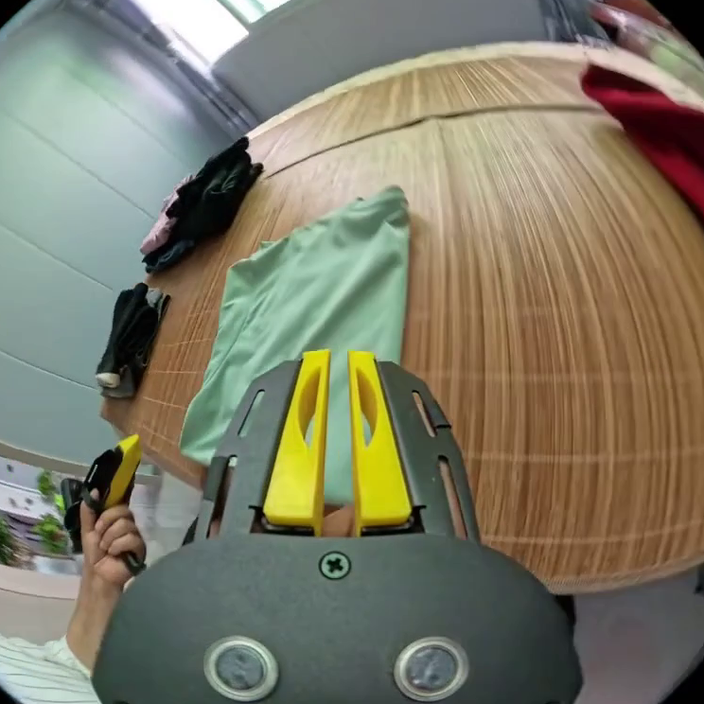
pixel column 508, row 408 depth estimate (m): 0.245
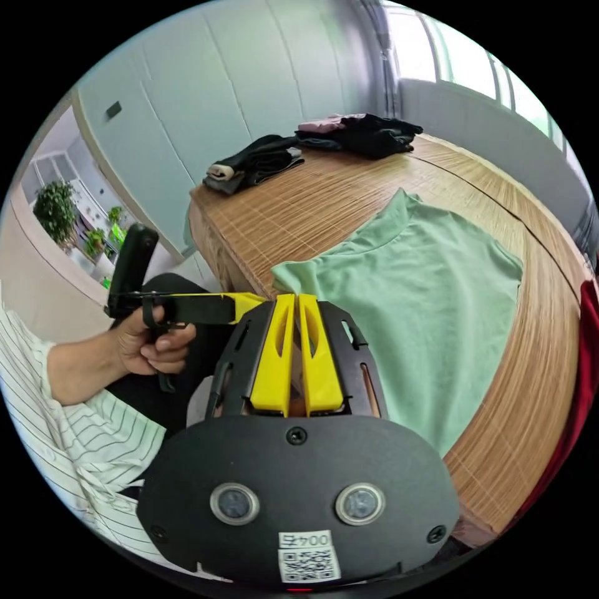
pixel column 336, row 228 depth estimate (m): 0.355
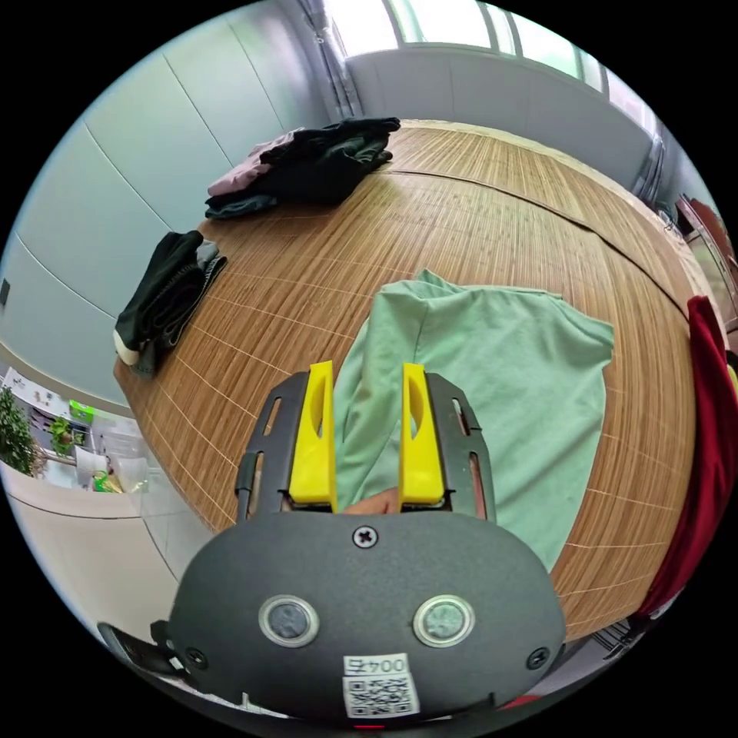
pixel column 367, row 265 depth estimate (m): 0.328
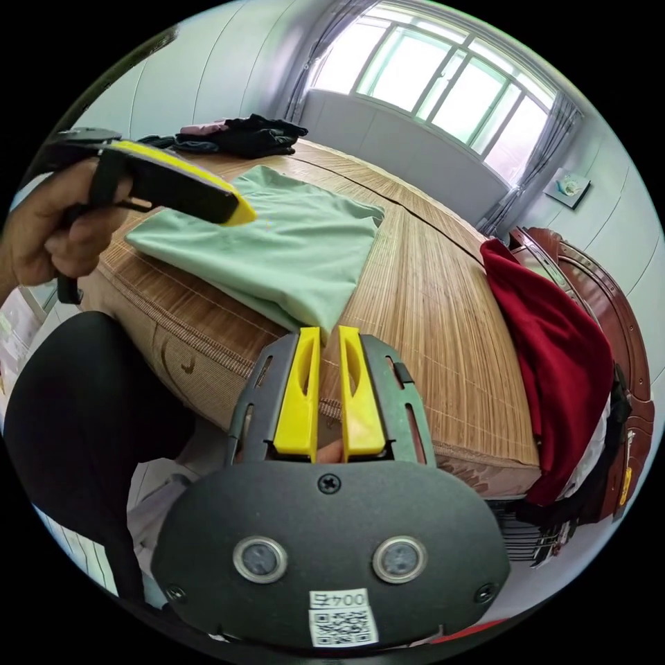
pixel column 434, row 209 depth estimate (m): 1.055
